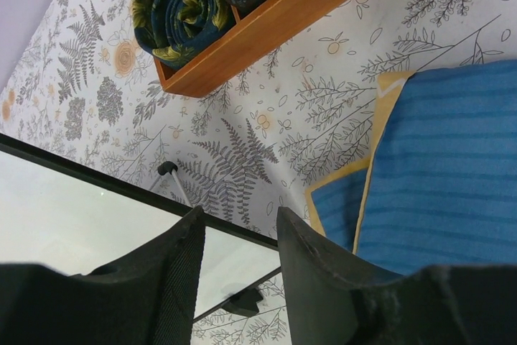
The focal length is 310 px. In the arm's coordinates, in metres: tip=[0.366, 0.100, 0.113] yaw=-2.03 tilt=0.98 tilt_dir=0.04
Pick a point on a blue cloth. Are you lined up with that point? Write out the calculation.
Blue cloth: at (450, 213)
Spot straight below the gripper: (315, 195)
Gap right in the image ≈ 0.081 m
Gap up in the image ≈ -0.006 m
Image right, in the arm's axes = (cos(yaw), sin(yaw)) = (cos(-2.03), sin(-2.03)) = (-0.443, -0.896)
Image up, in the arm's axes = (-sin(yaw), cos(yaw)) = (0.896, -0.443)
Move = gap right * image right + gap up * image up = 0.081 * (-0.443, -0.896) + (-0.006) * (0.896, -0.443) = (-0.041, -0.070) m
Target = tip + move = (0.366, 0.100) + (-0.041, -0.070) = (0.325, 0.030) m
Length of the move = sqrt((-0.041)^2 + (-0.070)^2) = 0.081 m
Lined up (within 0.02 m)? 0.081 >= 0.02, so no
